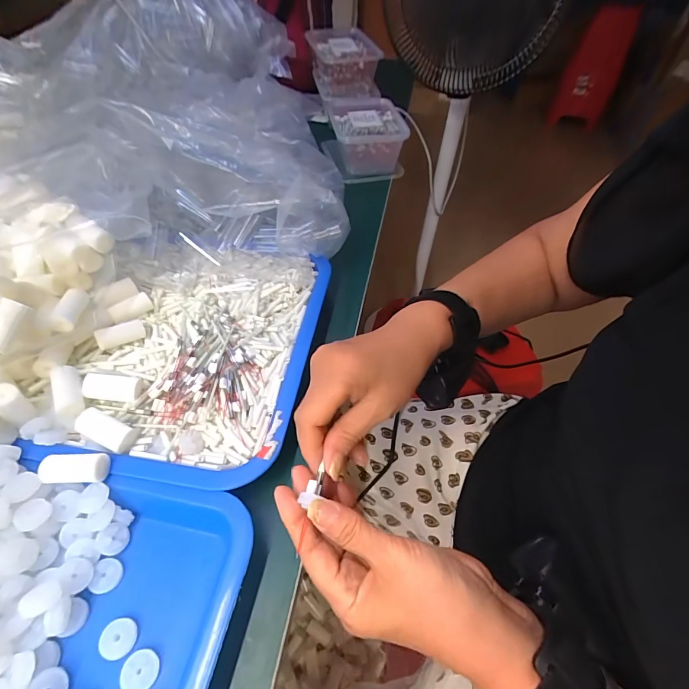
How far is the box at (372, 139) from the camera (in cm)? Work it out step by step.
Endpoints: (324, 143), (404, 142)
Physical size: about 13.7 cm
Size in pixels = sqrt((404 - 324)^2 + (143 - 142)^2) = 80 px
Focal length: about 380 px
Depth = focal length * physical size / size in pixels = 380 * 13.7 / 80 = 65.1 cm
